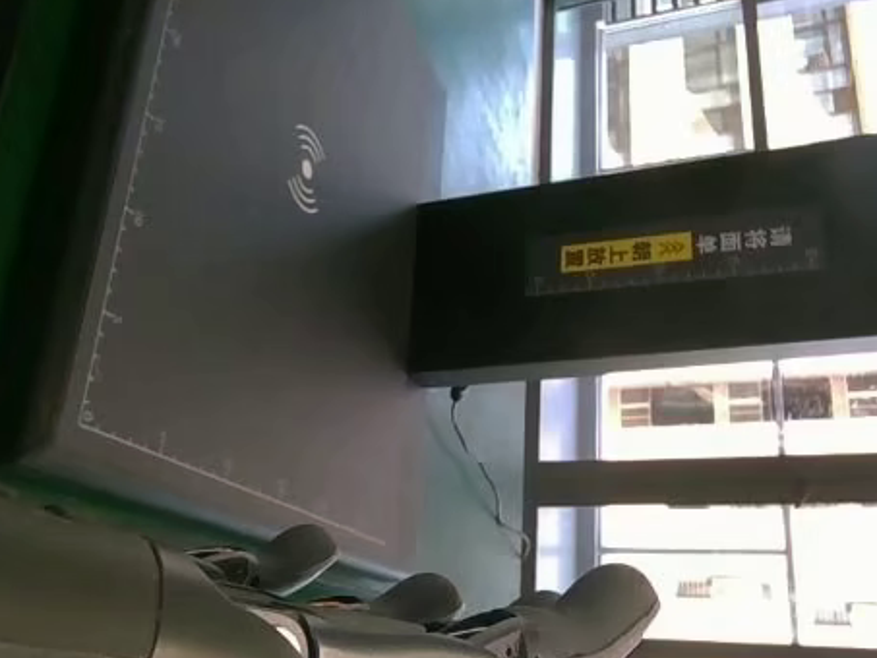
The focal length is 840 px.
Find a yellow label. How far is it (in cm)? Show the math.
Pixel: (663, 248)
Edges: (559, 260), (692, 245)
Span in pixels = sqrt((692 - 559)^2 + (260 - 245)^2) = 134 px
Physical span: about 9.1 cm
Depth = focal length * physical span / span in pixels = 840 * 9.1 / 134 = 57.0 cm
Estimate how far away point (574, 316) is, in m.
0.581
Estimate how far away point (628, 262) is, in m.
0.577
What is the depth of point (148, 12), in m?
0.366
